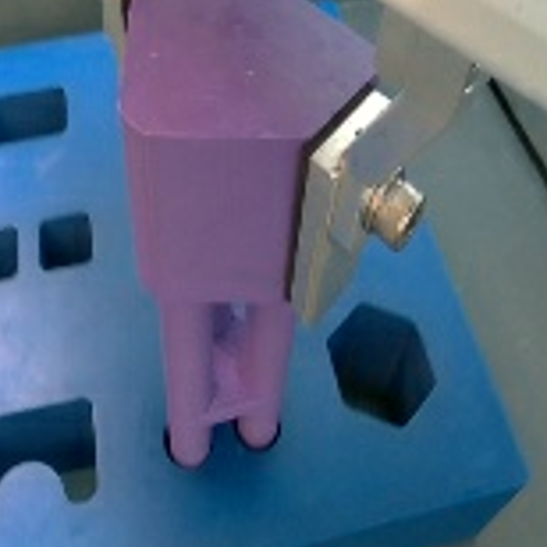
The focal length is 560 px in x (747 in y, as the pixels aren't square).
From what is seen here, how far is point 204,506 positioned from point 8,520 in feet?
0.225

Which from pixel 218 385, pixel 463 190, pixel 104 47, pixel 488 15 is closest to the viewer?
pixel 488 15

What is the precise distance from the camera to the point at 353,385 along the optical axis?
10.75 inches

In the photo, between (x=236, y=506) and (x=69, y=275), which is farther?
(x=69, y=275)

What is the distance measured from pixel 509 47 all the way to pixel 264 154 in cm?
5.3

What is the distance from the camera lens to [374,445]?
21.1 centimetres

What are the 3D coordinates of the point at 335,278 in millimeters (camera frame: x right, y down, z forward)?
(14, 1, 134)

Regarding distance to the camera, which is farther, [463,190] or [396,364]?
[463,190]

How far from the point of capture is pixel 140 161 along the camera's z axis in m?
0.114

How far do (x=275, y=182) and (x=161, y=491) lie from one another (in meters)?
0.111

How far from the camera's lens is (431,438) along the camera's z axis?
8.45 inches

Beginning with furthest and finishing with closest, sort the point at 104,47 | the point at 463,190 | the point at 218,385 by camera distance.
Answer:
the point at 463,190, the point at 104,47, the point at 218,385

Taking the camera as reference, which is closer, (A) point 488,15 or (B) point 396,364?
(A) point 488,15

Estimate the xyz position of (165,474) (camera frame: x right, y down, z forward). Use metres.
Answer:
(-0.039, 0.055, 0.196)

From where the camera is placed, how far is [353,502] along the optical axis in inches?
7.84

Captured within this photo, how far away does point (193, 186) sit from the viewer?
118mm

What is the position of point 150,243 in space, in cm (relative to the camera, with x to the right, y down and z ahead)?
(-2.9, -0.5, 12.8)

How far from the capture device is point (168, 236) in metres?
0.126

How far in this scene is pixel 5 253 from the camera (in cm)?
24.6

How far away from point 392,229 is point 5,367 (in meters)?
0.162

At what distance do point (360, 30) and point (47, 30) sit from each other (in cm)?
22.1

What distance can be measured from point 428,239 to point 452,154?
118mm

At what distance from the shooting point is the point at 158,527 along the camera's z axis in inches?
7.34
